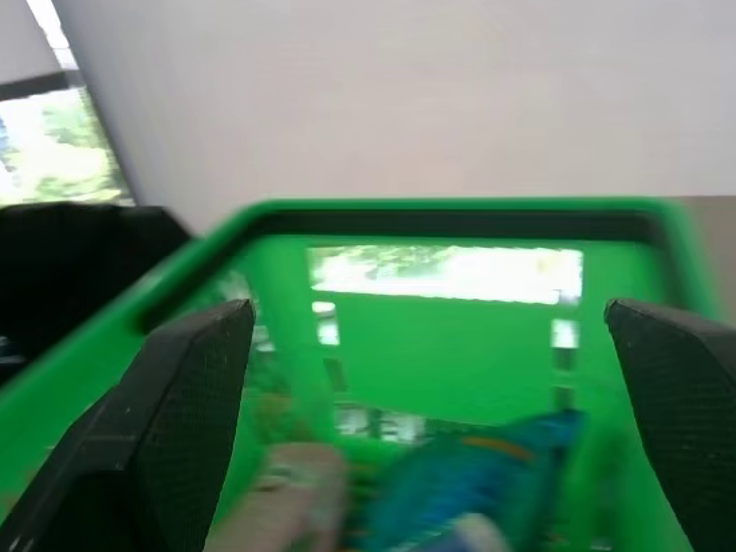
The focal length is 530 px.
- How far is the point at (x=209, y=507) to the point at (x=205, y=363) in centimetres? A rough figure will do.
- 2 centimeters.
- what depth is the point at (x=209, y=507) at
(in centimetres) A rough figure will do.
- 8 centimeters.
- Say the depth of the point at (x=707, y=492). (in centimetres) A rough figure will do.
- 7 centimeters.
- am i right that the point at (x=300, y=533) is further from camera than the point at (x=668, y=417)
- Yes.
